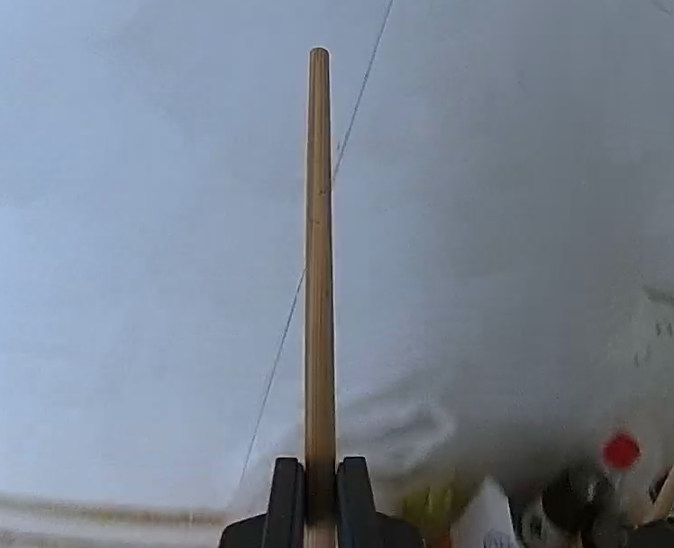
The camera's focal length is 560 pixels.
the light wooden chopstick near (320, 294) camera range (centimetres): 12.6
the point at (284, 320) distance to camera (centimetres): 32.7
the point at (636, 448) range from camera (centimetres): 40.2
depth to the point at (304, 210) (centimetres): 28.4
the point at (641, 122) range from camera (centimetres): 28.5
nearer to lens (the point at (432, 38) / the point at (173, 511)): point at (432, 38)
